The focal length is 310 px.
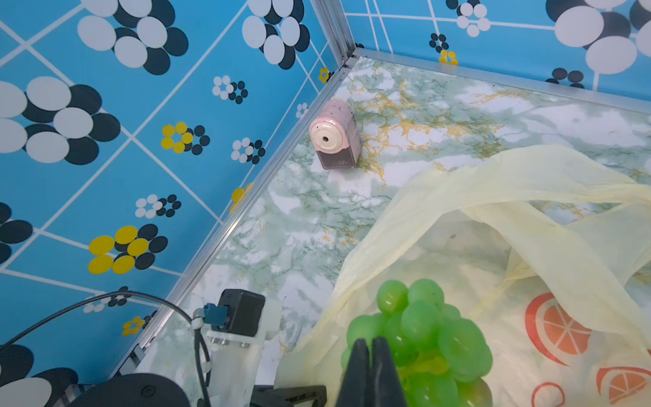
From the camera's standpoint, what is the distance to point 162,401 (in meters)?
0.173

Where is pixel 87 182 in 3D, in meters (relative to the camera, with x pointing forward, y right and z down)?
(0.438, -0.302, -0.028)

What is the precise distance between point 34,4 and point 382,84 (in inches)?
17.65

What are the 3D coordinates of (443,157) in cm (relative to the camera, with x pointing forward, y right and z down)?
(42.8, 17.7, -6.4)

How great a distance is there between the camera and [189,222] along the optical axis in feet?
1.859

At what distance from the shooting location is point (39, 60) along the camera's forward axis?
0.361 metres

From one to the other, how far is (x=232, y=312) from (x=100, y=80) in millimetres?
331

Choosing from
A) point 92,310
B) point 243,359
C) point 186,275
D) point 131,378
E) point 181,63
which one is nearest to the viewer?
point 131,378

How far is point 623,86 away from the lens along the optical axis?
1.190 ft

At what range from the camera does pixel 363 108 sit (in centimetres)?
53.4

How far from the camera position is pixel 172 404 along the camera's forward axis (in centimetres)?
17.4

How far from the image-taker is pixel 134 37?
0.406m

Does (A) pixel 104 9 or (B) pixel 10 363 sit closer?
(A) pixel 104 9

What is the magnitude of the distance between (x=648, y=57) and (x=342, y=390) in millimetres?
519

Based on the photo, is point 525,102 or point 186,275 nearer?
point 525,102

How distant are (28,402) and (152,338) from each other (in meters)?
0.162

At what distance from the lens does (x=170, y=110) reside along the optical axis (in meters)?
0.472

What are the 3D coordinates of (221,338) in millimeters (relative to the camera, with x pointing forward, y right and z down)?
(259, -78, 98)

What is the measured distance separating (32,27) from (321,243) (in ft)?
1.273

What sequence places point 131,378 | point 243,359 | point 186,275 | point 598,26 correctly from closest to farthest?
point 131,378
point 243,359
point 598,26
point 186,275

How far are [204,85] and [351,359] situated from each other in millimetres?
500

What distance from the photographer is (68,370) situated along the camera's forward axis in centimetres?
52.2

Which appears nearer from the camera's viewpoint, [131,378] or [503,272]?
[131,378]
